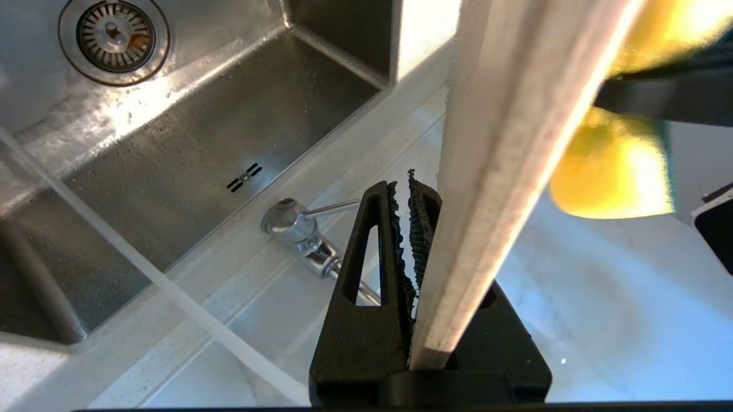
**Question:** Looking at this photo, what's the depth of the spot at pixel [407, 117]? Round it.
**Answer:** It's roughly 65 centimetres from the lens.

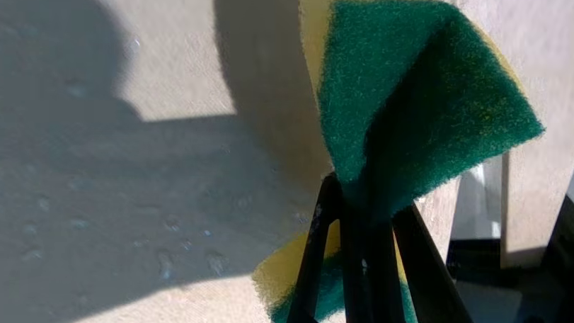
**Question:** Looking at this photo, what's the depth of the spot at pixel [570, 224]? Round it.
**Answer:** It's roughly 18 centimetres from the lens.

